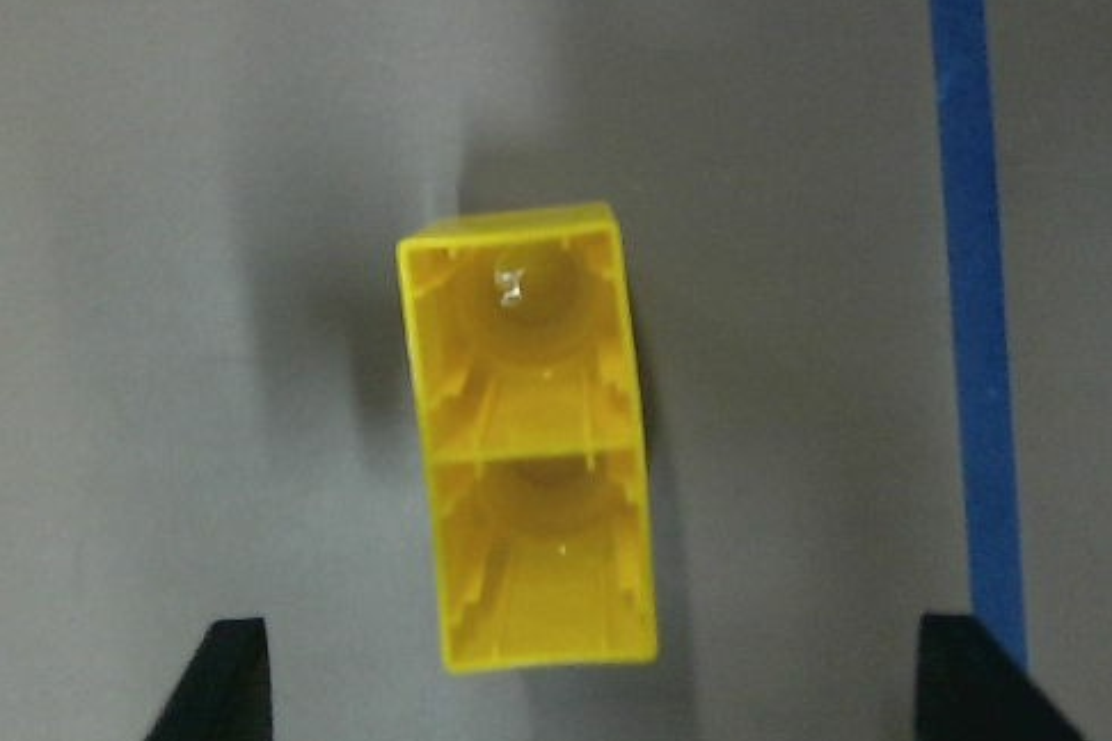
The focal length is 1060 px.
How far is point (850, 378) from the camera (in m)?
0.203
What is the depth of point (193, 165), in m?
0.205
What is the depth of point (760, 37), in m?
0.197
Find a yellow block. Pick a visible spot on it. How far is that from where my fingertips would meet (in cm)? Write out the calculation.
Where the fingertips would meet: pixel (598, 629), depth ≈ 16.0 cm
Yellow block: pixel (518, 531), depth ≈ 18.0 cm
Forward = object depth − fingertip depth = 18.0 − 16.0 = 2.0 cm
Right of the fingertips ≈ -1.2 cm
Down from the fingertips ≈ -1.0 cm
Distance = √(forward² + right² + down²) = √(2.0² + (-1.2)² + (-1.0)²) = 2.5 cm
